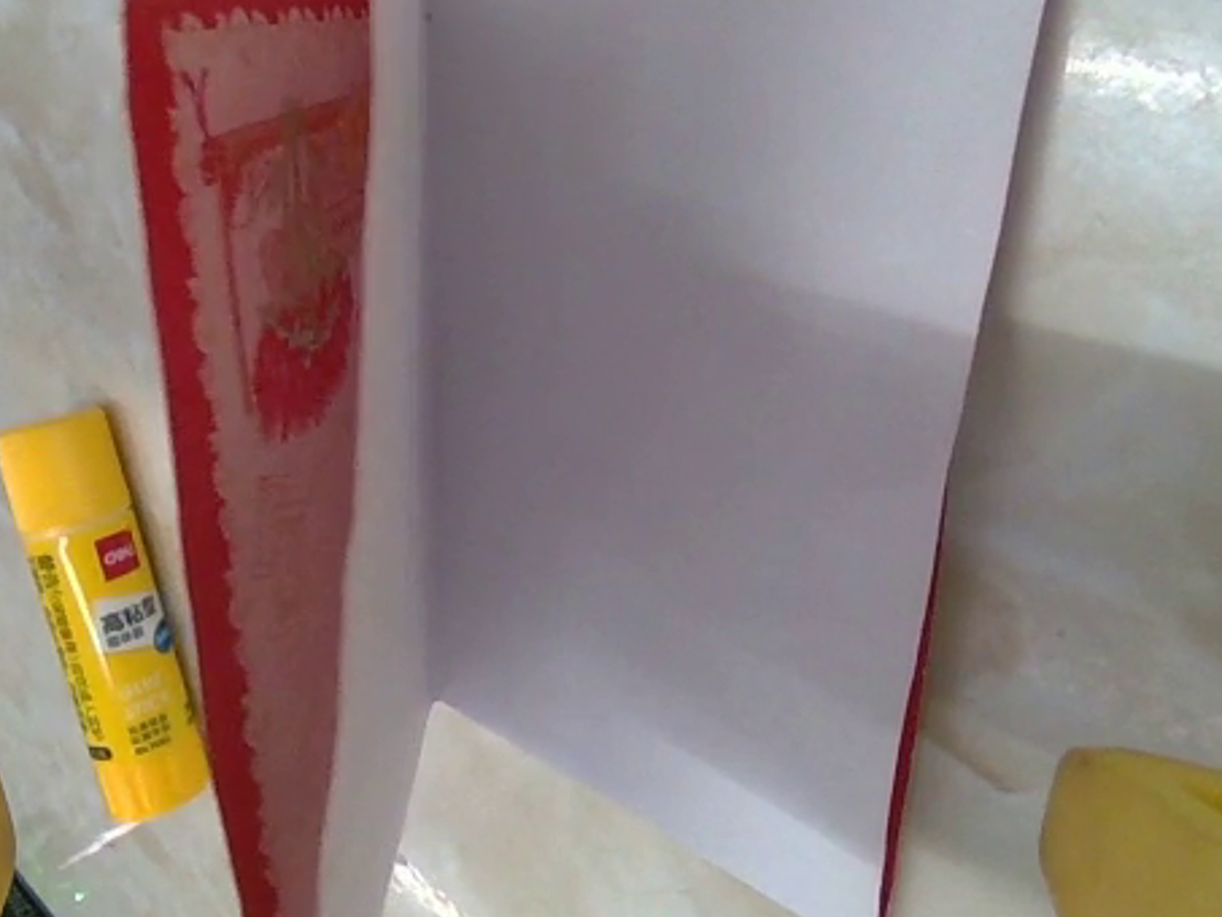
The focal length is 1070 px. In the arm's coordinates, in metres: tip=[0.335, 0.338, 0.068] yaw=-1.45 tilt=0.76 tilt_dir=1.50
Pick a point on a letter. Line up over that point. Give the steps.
Letter: pixel (710, 392)
Spot straight below the gripper: (828, 583)
Offset right in the picture ≈ -0.019 m
Offset up in the picture ≈ 0.021 m
Picture right, in the arm's axes = (cos(yaw), sin(yaw)) = (cos(-1.45), sin(-1.45)) = (0.121, -0.993)
Picture up, in the arm's axes = (-sin(yaw), cos(yaw)) = (0.993, 0.121)
Move = offset right × picture right + offset up × picture up = -0.019 × (0.121, -0.993) + 0.021 × (0.993, 0.121) = (0.019, 0.021) m
New position = tip + move = (0.335, 0.338) + (0.019, 0.021) = (0.354, 0.359) m
Distance to move = √(0.019² + 0.021²) = 0.028 m
Lined up to begin with (within 0.02 m)? 0.028 ≥ 0.02, so no
